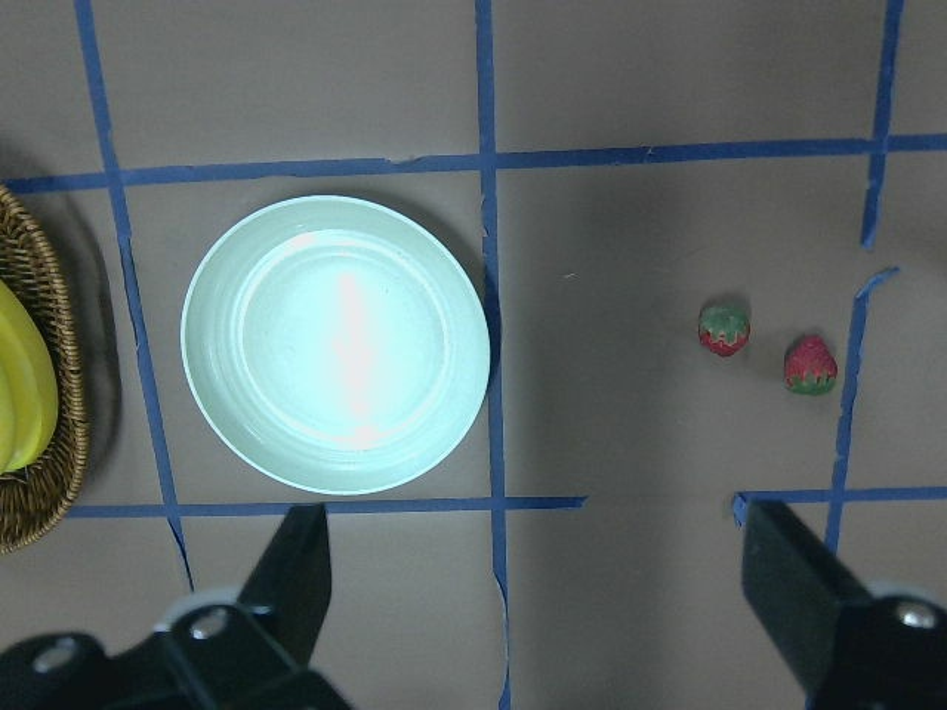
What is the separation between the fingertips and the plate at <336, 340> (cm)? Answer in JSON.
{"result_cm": 32.5}
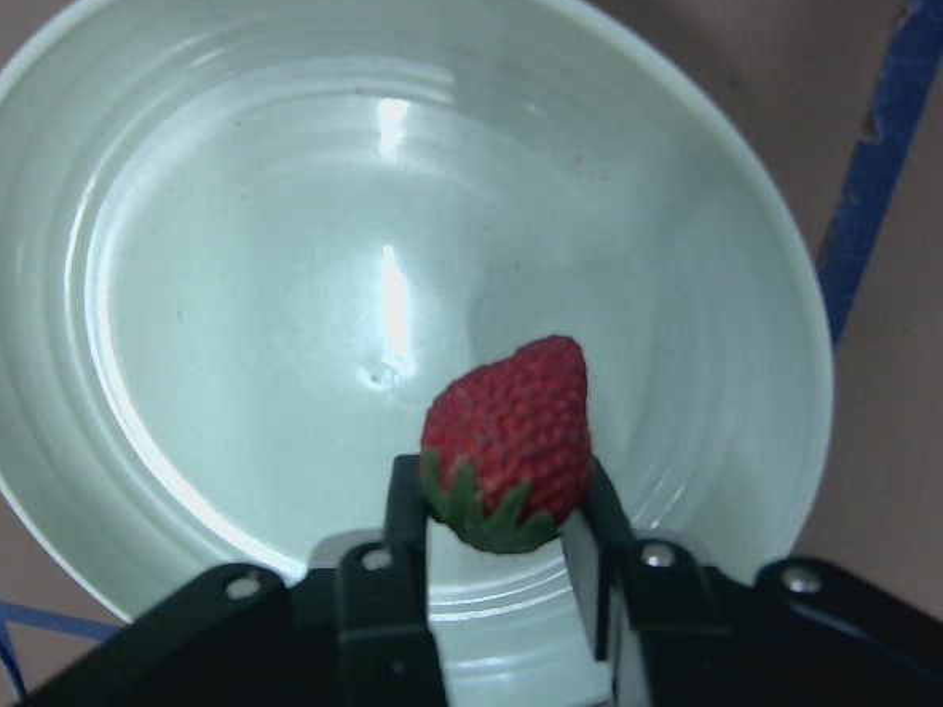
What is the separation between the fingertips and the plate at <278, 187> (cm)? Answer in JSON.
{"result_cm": 8.5}
